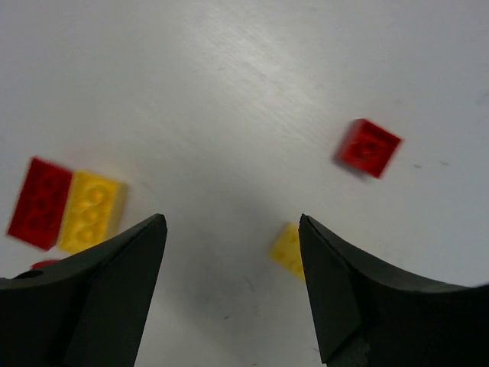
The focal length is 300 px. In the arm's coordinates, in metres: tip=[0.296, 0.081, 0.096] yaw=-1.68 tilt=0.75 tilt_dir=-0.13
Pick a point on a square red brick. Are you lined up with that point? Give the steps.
Square red brick: pixel (368, 148)
Spot straight below the gripper: (234, 193)
Error right in the image ≈ 0.095 m
Error up in the image ≈ 0.036 m
Image right, in the arm's axes = (cos(yaw), sin(yaw)) = (cos(-1.68), sin(-1.68)) = (-0.109, -0.994)
Image up, in the arm's axes = (-sin(yaw), cos(yaw)) = (0.994, -0.109)
Move = error right × image right + error up × image up = 0.095 × (-0.109, -0.994) + 0.036 × (0.994, -0.109) = (0.025, -0.098) m
Goal = tip + move = (0.296, 0.081) + (0.025, -0.098) = (0.321, -0.017) m
Distance to move = √(0.025² + (-0.098)²) = 0.101 m
Lined up (within 0.02 m)? 0.101 ≥ 0.02, so no
